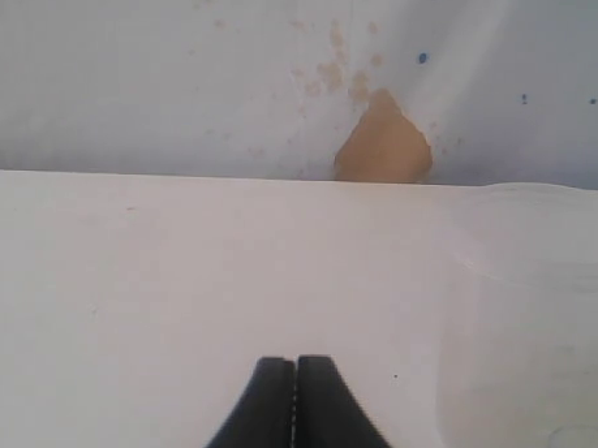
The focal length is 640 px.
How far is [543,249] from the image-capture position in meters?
0.312

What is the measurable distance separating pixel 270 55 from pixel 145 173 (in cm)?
21.3

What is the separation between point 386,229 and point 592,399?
0.318m

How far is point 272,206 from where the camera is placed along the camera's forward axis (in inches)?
26.67

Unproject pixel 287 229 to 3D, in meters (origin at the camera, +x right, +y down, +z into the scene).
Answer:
(-0.012, 0.006, 0.628)

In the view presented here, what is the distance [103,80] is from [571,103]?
51.4 centimetres

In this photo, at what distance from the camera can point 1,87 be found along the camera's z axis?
0.738 meters

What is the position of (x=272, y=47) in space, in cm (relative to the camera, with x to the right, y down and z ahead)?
(-2.8, -19.1, 69.3)

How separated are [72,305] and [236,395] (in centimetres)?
17.3

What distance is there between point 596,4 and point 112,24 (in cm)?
49.9

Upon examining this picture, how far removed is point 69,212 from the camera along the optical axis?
2.159ft

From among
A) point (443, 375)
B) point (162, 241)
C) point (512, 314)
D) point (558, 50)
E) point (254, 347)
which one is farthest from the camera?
point (558, 50)

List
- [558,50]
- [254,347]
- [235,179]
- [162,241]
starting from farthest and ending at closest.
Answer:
[235,179] > [558,50] > [162,241] > [254,347]

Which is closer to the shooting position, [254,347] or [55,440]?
[55,440]

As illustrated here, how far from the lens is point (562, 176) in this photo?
2.424ft

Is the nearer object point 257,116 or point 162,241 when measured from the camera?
point 162,241

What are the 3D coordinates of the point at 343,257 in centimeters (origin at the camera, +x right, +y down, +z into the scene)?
(4.0, 3.0, 57.8)

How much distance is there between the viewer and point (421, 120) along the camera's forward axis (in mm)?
719

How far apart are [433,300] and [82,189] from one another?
1.355ft

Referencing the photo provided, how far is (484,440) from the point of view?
350 millimetres

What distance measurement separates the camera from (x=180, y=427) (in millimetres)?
391

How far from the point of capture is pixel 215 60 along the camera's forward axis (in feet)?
2.313
